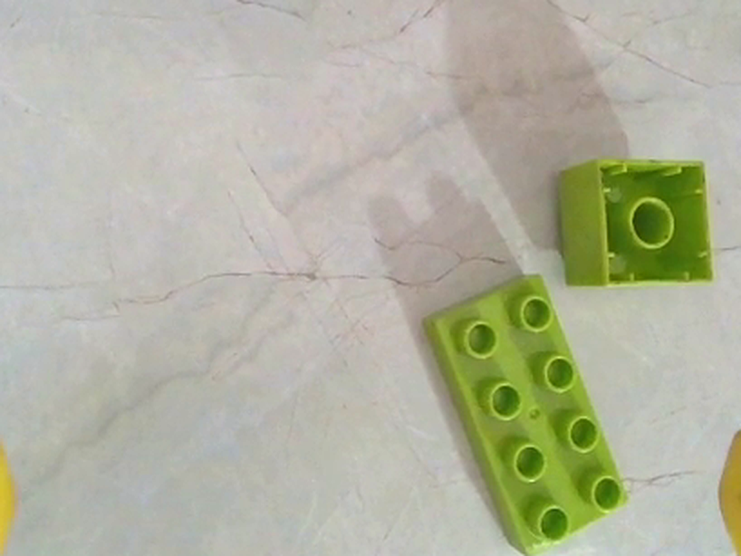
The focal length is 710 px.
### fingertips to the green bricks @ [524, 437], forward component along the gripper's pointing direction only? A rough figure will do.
Roughly 6 centimetres.

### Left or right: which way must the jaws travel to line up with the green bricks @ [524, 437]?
Right, no doubt.

